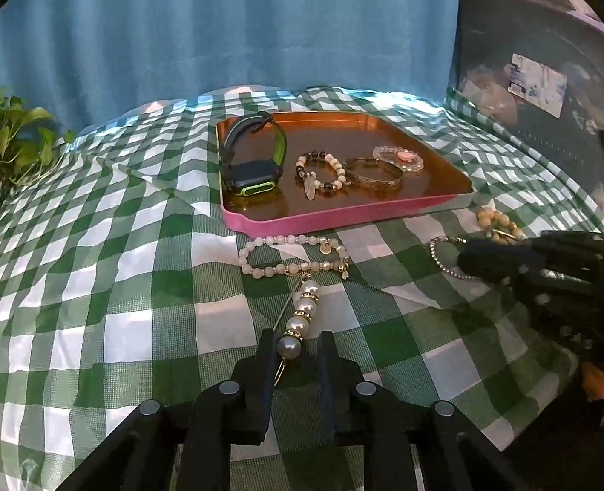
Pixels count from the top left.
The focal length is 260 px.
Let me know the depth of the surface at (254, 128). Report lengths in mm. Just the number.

192

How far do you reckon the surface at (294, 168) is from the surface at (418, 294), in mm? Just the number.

177

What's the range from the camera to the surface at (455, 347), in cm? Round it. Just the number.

13

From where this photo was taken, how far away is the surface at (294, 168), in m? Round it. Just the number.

0.26

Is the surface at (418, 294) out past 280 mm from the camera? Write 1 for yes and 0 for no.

0

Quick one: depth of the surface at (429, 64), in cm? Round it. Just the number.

48

